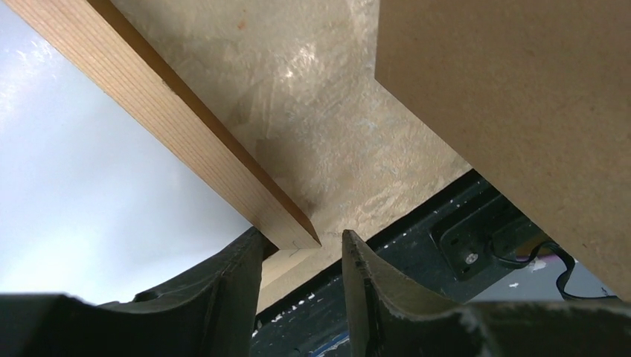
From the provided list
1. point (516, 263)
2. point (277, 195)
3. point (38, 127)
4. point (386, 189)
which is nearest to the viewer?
point (38, 127)

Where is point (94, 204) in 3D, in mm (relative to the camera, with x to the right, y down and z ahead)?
(-90, 9, 126)

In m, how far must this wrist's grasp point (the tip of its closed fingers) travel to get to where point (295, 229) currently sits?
0.008

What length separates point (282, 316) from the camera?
0.210 metres

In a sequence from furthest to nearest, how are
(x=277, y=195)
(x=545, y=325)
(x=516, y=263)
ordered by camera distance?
(x=516, y=263)
(x=277, y=195)
(x=545, y=325)

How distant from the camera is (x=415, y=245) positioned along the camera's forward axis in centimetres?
21.3

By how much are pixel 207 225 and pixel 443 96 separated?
0.114 meters

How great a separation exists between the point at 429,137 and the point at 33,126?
0.163 metres

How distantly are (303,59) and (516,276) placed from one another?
0.896ft

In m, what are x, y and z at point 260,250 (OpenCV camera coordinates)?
(-0.025, 0.029, 0.135)

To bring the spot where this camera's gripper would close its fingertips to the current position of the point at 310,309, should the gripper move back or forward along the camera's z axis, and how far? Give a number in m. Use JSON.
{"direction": "forward", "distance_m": 0.066}

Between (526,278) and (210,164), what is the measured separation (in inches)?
11.80

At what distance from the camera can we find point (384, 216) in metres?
0.185

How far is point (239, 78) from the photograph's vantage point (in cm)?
11.9

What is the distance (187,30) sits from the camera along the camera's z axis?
0.344 ft

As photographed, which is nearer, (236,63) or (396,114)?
(236,63)

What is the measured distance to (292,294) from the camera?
0.201 m

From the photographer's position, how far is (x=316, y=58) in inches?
4.87

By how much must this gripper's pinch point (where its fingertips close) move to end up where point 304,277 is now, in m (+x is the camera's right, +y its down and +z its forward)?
(-0.002, 0.033, 0.043)

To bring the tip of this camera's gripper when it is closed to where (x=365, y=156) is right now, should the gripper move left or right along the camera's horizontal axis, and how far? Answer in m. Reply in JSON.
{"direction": "right", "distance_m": 0.030}

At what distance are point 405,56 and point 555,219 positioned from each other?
0.223ft

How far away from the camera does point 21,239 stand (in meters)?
0.124

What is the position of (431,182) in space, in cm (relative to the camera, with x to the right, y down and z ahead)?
(6.4, 0.1, 18.3)

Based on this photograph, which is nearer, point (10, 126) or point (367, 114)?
point (10, 126)

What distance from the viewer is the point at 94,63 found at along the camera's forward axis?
0.093 meters

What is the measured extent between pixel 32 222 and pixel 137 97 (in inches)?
2.78
